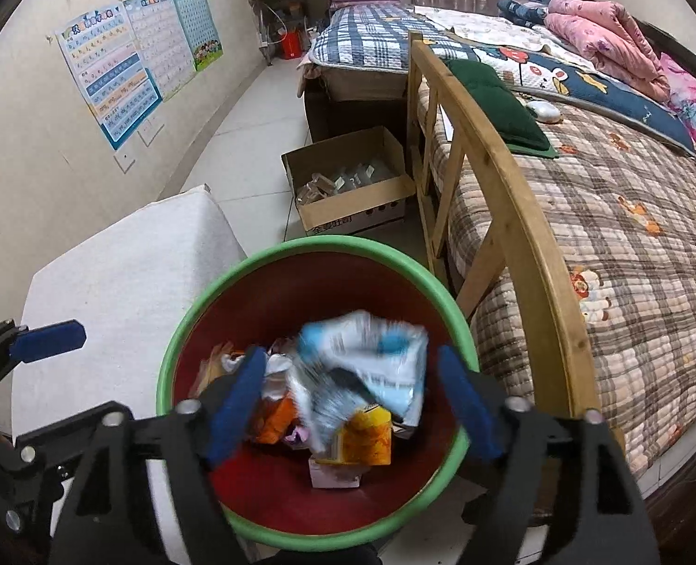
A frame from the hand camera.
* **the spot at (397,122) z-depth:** 28 in.
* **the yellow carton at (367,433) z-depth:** 9 in.
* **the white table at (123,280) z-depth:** 11 in.
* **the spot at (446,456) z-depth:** 6 in.
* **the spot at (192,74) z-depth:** 41 in.
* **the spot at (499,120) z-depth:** 15 in.
